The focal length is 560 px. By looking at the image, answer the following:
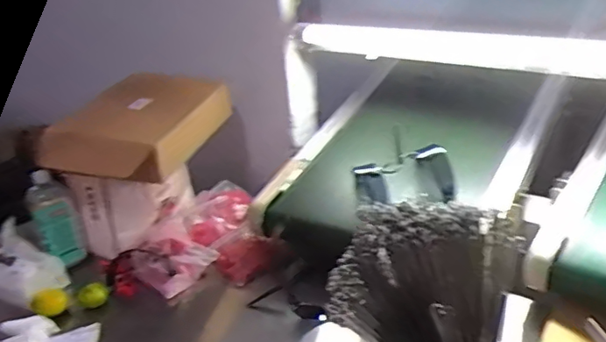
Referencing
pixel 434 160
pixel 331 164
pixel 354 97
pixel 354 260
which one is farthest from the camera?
pixel 354 97

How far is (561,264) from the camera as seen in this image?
0.932 metres

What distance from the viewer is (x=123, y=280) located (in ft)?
3.898

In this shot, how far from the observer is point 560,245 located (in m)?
0.948

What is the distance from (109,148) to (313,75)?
0.507 meters

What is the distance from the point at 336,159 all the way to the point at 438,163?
9.00 inches

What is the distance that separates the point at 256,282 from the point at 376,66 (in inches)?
24.11

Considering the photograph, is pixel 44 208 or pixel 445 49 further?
pixel 445 49

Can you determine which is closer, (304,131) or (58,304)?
(58,304)

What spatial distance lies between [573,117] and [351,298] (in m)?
0.769

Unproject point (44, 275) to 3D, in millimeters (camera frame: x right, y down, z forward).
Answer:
(-552, 223, 1192)

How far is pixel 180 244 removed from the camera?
1216 mm

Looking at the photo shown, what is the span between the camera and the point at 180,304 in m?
1.158

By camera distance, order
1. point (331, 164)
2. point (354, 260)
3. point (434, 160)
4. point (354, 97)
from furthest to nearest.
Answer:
point (354, 97)
point (331, 164)
point (434, 160)
point (354, 260)

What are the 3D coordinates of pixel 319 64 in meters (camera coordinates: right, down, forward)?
(0.039, -0.255, 1.340)

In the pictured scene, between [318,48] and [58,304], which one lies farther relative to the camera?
[318,48]

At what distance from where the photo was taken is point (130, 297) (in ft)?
3.819

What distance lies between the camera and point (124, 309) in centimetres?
116.3

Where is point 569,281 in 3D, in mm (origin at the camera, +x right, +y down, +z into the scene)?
(441, 183, 926)

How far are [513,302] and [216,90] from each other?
2.563 ft

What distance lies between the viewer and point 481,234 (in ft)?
2.303

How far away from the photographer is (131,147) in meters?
1.089

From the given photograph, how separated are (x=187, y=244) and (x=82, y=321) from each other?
0.847 feet
